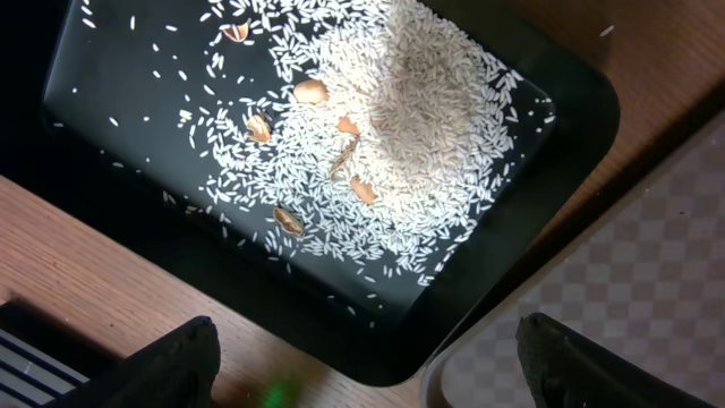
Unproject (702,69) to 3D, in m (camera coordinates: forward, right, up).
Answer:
(0.176, 0.163, 0.065)

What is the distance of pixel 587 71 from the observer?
145 mm

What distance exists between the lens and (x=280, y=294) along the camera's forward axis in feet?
0.711

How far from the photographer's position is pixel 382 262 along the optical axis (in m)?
0.219

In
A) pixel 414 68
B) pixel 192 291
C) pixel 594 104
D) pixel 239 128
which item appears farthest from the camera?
pixel 192 291

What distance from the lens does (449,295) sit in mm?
204

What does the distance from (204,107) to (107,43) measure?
6.2cm

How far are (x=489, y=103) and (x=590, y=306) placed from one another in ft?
0.440

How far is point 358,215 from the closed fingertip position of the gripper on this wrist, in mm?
119

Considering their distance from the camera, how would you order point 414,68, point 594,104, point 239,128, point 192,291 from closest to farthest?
point 594,104 → point 414,68 → point 239,128 → point 192,291

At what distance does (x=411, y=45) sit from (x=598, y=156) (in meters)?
0.099

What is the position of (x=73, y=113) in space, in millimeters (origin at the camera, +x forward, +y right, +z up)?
(211, -169, 53)

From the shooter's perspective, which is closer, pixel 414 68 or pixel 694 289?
pixel 414 68

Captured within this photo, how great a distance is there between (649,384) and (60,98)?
28.1 cm

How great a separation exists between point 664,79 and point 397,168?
13.8 centimetres

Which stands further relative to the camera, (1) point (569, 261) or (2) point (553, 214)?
(1) point (569, 261)

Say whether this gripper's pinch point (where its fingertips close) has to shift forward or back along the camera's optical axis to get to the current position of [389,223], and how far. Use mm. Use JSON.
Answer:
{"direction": "forward", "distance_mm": 115}

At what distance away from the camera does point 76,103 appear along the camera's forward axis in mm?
209

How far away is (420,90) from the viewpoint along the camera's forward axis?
7.17 inches

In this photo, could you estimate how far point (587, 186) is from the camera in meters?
0.197

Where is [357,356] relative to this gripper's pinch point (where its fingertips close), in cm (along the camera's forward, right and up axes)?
(11.6, -0.4, -5.4)

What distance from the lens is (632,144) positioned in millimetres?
189

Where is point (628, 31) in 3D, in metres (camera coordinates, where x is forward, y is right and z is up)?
(0.174, 0.126, 0.083)

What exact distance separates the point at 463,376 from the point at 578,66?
192 mm

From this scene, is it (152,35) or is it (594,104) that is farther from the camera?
(152,35)

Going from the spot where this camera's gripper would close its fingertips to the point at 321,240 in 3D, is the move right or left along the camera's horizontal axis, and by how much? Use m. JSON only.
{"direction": "left", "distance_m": 0.025}

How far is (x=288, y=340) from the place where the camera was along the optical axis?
0.192 meters
